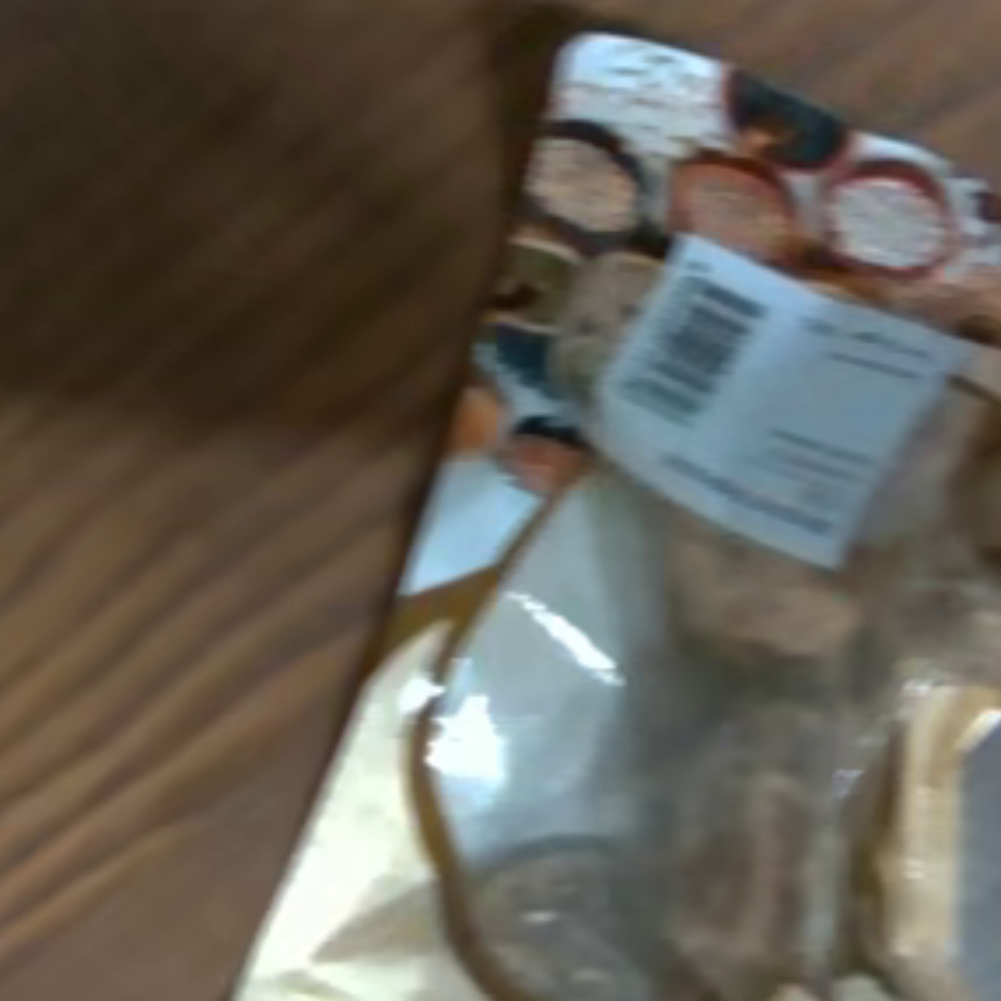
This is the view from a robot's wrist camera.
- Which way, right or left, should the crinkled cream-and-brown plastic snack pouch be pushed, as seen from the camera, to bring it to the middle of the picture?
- left
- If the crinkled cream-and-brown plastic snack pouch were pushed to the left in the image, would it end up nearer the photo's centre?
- yes
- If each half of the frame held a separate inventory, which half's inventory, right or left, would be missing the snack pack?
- left
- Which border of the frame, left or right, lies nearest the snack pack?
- right
